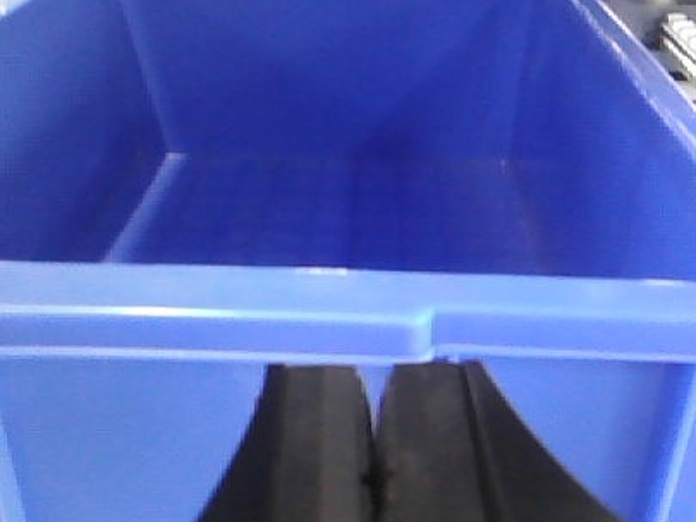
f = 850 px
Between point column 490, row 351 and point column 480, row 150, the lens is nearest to point column 490, row 351.
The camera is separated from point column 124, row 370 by 24.9 centimeters.
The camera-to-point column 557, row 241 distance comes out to 51.7 centimeters.
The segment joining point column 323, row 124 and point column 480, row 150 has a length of 13.0 centimeters.
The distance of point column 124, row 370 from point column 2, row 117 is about 26.5 centimeters.
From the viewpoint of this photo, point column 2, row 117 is 45.8 centimeters away.
